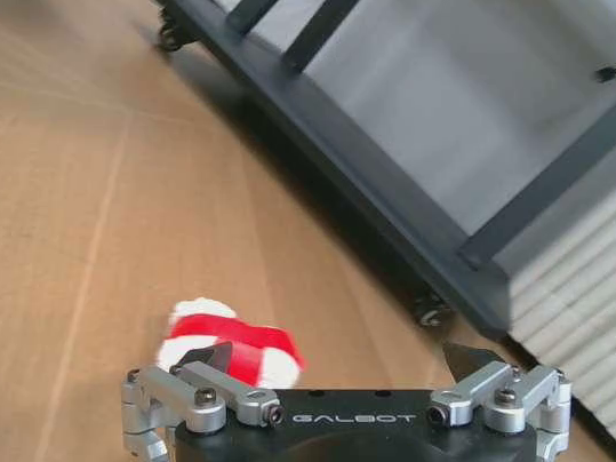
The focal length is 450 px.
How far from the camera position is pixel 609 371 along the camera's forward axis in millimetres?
718

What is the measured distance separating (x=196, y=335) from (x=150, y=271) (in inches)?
3.21

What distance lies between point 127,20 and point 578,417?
1.017 metres

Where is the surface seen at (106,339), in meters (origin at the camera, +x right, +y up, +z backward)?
(-0.104, -0.056, -0.231)

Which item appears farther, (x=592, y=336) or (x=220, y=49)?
(x=592, y=336)

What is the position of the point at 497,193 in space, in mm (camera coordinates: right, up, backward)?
(387, 75, -906)

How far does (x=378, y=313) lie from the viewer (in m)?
0.512

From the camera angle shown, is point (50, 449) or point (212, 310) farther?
point (212, 310)

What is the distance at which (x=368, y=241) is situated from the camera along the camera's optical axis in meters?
0.691

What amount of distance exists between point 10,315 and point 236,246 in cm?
20.8

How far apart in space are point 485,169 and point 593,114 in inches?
8.40

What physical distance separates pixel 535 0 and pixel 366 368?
823mm

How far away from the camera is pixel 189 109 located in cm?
58.0

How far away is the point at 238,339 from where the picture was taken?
0.787 ft

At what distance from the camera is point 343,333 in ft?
1.364

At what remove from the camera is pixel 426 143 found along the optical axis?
954 millimetres

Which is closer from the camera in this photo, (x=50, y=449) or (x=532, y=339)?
(x=50, y=449)

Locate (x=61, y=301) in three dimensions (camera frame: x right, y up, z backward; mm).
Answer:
(-127, -36, -230)

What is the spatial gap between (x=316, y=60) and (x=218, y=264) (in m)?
0.791

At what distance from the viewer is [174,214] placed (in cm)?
36.8

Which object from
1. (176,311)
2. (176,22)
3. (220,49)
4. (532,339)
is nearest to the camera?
(176,311)

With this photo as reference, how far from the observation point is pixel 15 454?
0.163m

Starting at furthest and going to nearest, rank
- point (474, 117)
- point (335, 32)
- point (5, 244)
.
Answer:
point (335, 32) > point (474, 117) > point (5, 244)
